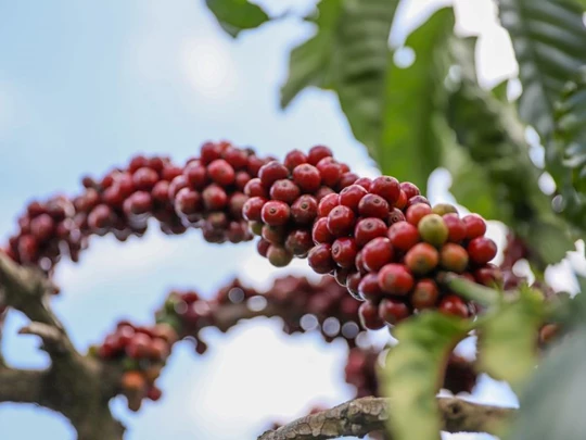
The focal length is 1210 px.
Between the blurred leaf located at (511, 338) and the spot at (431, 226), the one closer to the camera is the blurred leaf located at (511, 338).
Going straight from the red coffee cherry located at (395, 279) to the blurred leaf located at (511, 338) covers 7 cm.
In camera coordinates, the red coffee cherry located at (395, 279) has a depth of 47 cm.
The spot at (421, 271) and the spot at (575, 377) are 13 cm apart.
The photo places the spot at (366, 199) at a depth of 51 cm.
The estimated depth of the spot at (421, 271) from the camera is 48 cm.
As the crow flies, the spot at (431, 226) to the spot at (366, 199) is 4 cm.
